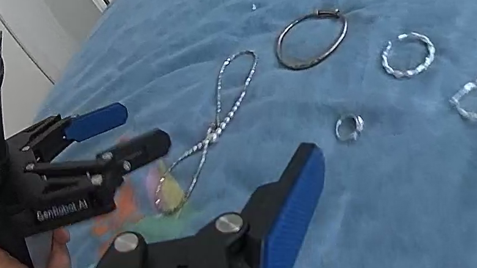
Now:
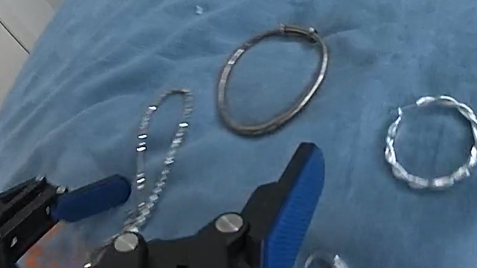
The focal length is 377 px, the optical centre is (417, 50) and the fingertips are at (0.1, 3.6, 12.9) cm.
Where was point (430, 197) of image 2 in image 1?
[407, 80]
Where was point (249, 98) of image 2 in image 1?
[297, 49]
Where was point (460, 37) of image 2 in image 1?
[421, 5]
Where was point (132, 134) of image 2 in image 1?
[211, 79]
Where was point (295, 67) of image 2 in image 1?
[327, 30]
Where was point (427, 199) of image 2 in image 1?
[405, 81]
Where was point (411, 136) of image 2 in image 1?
[395, 54]
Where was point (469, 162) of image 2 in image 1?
[426, 62]
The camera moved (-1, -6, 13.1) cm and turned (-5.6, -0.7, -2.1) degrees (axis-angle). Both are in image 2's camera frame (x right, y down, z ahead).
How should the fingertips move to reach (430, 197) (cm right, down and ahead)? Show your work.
Match in image 1: (407, 80)
Lens distortion: small
With the camera's turn undone = (407, 80) rotated by (5.6, 0.7, 2.1) degrees = (411, 43)
Parallax in y = 43 - 197 = -154 px
Pixels from centre = 43 - 50 = -7 px
Depth = (focal length * move down - pixels from centre * move ahead) / parallax = (377 * (-6) - (-7) * 13.1) / (-154) = (-2262 - (-91.7)) / (-154) = -2170.3 / (-154) = 14.1 cm
Right of the camera ≈ 0.5 cm
Down from the camera ≈ 5.8 cm
From the fingertips = (right, down, depth) - fingertips = (0.5, 5.8, 14.1) - (0.1, 3.6, 12.9) = (0.4, 2.2, 1.2) cm
Between the fingers? no
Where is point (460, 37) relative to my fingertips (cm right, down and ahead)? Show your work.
Match in image 1: (421, 5)
Lens distortion: small
With the camera's turn undone = (421, 5) rotated by (5.6, 0.7, 2.1) degrees = (428, -33)
Parallax in y = -33 - 37 = -70 px
Pixels from centre = -33 - 50 = -83 px
Depth = (focal length * move down - pixels from centre * move ahead) / parallax = (377 * (-6) - (-83) * 13.1) / (-70) = (-2262 - (-1087.3)) / (-70) = -1174.7 / (-70) = 16.8 cm
Right of the camera = (x - centre x) * depth / focal length = (460 - 417) * 16.8 / 377 = 1.9 cm
Down from the camera = (y - centre y) * depth / focal length = (37 - 50) * 16.8 / 377 = -0.6 cm
From the fingertips = (right, down, depth) - fingertips = (1.9, -0.6, 16.8) - (0.1, 3.6, 12.9) = (1.8, -4.2, 3.9) cm
Between the fingers? no
